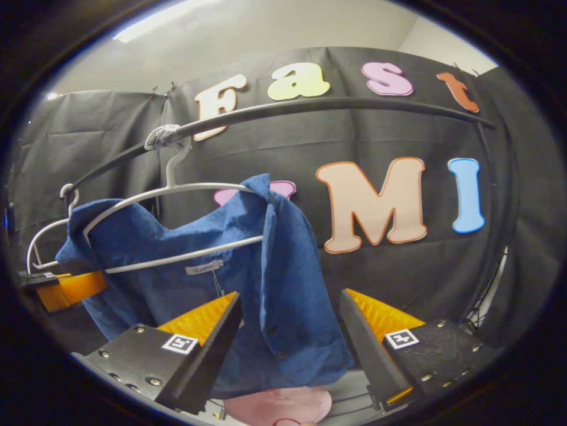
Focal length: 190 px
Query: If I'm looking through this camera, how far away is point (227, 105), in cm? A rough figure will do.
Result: 65 centimeters
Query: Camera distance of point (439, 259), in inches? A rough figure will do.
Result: 19 inches
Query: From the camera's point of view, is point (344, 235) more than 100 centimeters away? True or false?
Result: False
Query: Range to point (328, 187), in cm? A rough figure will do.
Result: 56 centimeters
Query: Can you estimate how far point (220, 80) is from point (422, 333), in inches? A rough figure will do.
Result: 42 inches
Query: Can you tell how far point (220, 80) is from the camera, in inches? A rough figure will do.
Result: 26 inches
